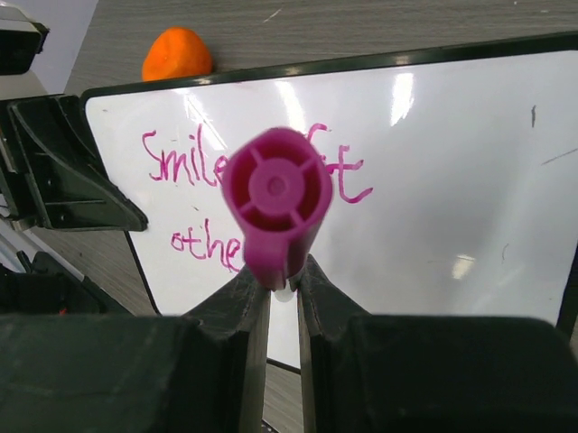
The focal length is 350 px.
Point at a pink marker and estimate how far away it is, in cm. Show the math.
Pixel: (277, 187)
Edge pixels: (237, 221), (332, 190)
Span in pixels = √((332 − 237)² + (221 − 190)²) = 100 px
True span ≈ 1.9 cm
Depth = focal length × true span / span in pixels = 350 × 1.9 / 100 = 6.7 cm
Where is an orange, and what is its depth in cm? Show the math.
Pixel: (179, 54)
Edge pixels: (147, 55), (208, 48)
Span in pixels = √((208 − 147)² + (55 − 48)²) = 61 px
True span ≈ 7.0 cm
Depth = focal length × true span / span in pixels = 350 × 7.0 / 61 = 40.2 cm
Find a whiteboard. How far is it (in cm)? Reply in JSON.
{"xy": [452, 157], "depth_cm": 14.2}
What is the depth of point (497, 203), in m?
0.141
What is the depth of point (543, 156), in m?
0.127
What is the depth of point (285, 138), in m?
0.067
